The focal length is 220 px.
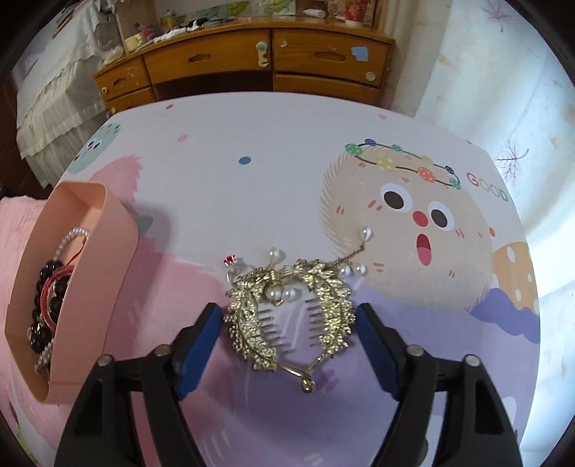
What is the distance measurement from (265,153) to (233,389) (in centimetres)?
18.0

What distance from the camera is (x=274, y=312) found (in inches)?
4.84

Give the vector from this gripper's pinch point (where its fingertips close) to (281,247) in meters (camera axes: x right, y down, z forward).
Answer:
(-0.006, -0.036, 0.012)

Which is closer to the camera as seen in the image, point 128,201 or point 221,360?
point 221,360

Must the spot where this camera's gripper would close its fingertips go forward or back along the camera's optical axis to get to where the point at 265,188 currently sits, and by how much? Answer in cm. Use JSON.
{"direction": "forward", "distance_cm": 3.3}

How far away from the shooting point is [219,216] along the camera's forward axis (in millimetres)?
151

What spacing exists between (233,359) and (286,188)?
12.3cm

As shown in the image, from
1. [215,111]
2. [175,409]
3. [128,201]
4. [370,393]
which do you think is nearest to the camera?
[175,409]

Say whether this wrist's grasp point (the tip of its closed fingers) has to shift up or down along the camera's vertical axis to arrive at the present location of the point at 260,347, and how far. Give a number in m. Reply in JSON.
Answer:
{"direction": "down", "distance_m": 0.018}

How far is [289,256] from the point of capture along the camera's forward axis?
0.453 feet

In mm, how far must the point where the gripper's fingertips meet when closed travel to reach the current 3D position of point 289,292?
11

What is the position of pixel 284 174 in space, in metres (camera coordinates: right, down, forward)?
(-0.003, -0.058, 0.169)

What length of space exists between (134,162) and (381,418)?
31.1cm

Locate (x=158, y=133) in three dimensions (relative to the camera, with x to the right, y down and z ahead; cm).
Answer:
(-15.8, -13.8, 20.6)

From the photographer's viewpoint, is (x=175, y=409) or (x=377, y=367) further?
(x=377, y=367)

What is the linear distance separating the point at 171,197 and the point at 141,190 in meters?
0.041

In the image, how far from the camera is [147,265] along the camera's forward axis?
13.4 centimetres

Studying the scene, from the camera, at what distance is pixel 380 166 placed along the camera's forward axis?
0.577 ft

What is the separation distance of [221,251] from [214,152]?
0.104 meters

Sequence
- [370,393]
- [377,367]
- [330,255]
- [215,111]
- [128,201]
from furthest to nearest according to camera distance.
[215,111], [128,201], [330,255], [370,393], [377,367]

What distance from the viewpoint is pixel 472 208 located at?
16.0cm

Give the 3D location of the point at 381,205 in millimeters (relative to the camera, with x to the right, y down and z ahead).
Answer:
(72, -32, 157)

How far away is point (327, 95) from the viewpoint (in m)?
0.568

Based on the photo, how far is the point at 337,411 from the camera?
0.097 metres

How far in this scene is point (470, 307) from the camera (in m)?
0.120

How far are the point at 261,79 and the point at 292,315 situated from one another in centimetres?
73.2
